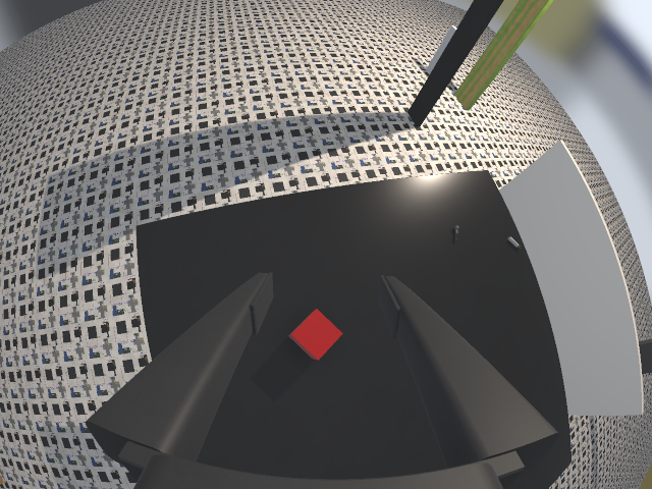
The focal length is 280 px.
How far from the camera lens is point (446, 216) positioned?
1.935ft

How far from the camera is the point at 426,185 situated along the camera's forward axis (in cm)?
60.9

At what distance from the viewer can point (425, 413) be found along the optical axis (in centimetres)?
42.6

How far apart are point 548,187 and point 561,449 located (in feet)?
2.710

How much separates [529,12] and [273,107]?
191.6 centimetres

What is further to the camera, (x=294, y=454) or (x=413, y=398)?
(x=413, y=398)

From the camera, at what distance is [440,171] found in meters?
1.628

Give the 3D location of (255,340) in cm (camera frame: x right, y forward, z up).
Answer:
(-11.3, 42.0, -15.4)

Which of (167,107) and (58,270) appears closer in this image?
(58,270)

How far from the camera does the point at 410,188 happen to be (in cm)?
59.4

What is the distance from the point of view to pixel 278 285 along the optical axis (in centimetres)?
46.0

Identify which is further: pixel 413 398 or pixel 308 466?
pixel 413 398

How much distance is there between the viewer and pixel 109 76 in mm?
1416

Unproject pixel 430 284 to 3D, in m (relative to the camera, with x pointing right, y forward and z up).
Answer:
(0.205, 0.520, -0.079)

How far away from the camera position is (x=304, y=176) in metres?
1.397

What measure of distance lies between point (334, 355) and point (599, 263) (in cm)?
85.6

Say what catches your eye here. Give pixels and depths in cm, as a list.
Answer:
- block (315,334): 39.1 cm
- battery (513,242): 60.5 cm

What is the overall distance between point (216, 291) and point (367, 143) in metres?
1.396
